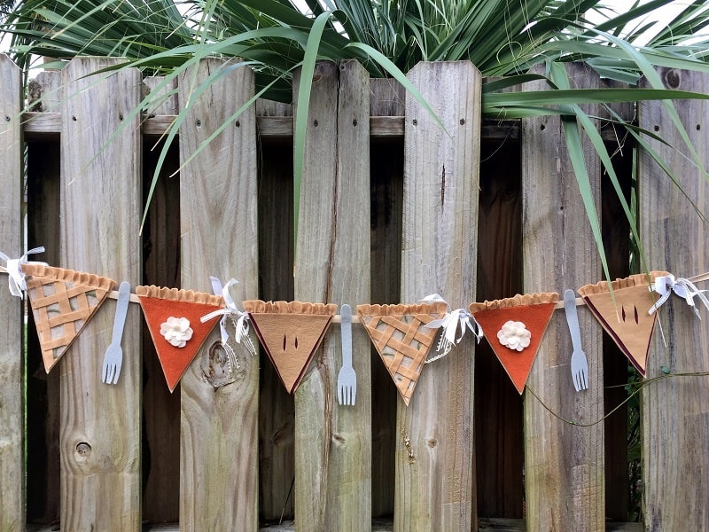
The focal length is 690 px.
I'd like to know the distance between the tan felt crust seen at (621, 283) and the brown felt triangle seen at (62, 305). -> It comes to 101 centimetres.
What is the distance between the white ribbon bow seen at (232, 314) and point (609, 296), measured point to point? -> Approximately 68 centimetres.
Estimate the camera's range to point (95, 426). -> The camera is 124 centimetres from point (95, 426).
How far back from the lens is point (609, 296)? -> 125 centimetres.
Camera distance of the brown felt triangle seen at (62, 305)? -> Roughly 123 centimetres.
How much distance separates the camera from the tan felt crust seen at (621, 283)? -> Estimated at 126 centimetres.
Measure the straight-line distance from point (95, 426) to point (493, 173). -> About 88 centimetres apart.
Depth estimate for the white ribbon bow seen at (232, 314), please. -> Its depth is about 123 centimetres.
